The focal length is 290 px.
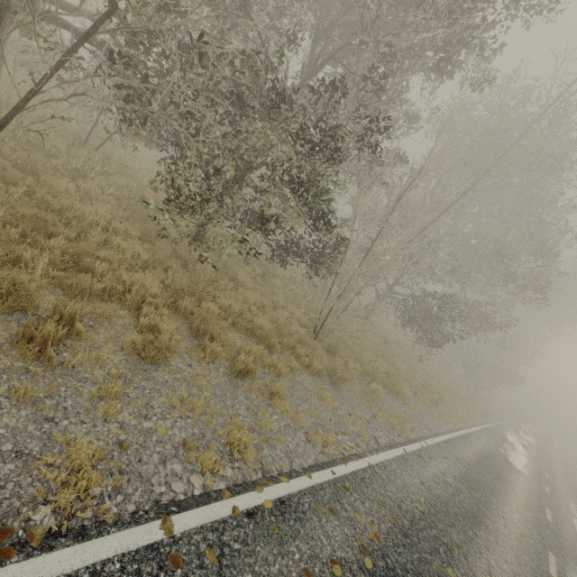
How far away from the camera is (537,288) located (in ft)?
51.6

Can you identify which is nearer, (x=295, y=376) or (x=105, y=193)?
(x=295, y=376)

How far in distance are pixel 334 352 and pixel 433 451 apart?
14.2ft

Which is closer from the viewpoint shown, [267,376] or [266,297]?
[267,376]

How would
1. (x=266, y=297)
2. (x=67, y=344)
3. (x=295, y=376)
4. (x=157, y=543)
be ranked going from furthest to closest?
1. (x=266, y=297)
2. (x=295, y=376)
3. (x=67, y=344)
4. (x=157, y=543)

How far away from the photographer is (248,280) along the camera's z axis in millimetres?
9906

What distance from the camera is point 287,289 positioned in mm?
13062

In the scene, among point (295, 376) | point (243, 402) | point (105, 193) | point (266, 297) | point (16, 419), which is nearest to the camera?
point (16, 419)

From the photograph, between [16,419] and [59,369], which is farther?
[59,369]

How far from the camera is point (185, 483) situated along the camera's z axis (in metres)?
3.33

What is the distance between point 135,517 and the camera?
8.92 feet

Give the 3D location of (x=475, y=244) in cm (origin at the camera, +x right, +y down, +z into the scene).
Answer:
(1203, -281, 1855)

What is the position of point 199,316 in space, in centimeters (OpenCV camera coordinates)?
(-187, 60, 607)

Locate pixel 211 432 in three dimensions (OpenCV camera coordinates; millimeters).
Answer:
(-1127, 2103, 4219)

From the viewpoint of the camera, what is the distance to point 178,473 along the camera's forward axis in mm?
3396

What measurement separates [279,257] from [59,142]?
7640mm

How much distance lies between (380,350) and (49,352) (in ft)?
49.0

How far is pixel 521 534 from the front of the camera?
25.6 feet

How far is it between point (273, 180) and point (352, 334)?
32.4 ft

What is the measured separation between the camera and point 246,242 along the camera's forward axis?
668 centimetres

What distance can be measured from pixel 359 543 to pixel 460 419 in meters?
14.6

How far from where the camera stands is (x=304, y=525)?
372 cm
